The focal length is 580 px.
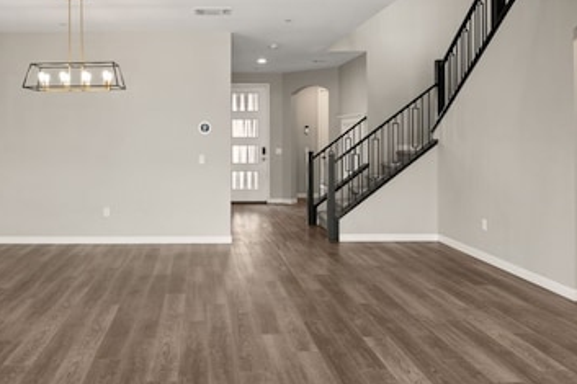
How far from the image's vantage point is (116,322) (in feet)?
14.5

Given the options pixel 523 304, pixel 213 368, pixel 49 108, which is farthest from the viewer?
pixel 49 108

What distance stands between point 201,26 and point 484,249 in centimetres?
430

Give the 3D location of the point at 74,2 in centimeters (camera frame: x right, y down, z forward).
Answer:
(-223, -198, 562)

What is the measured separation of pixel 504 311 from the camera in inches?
203

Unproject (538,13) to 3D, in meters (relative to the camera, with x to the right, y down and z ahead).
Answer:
(2.38, -1.74, 5.85)

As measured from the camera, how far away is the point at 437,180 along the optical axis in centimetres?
831

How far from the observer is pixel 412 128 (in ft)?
30.4

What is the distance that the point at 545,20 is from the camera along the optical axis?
5.76 meters

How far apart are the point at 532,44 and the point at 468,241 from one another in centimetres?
254

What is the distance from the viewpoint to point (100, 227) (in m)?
7.63

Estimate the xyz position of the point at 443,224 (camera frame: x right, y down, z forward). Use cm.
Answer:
(203, 41, 821)

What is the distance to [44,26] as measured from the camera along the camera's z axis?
680 cm

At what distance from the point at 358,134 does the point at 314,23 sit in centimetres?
455

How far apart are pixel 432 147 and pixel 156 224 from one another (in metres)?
3.90

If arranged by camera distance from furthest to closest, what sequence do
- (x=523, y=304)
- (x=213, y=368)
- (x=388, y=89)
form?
(x=388, y=89), (x=523, y=304), (x=213, y=368)

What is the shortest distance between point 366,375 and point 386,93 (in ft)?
23.0

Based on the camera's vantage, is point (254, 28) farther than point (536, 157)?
Yes

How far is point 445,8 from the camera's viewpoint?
361 inches

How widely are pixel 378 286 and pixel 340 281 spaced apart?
366mm

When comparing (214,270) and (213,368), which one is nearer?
(213,368)

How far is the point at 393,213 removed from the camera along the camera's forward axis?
27.1ft

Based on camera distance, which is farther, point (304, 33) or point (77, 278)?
point (304, 33)
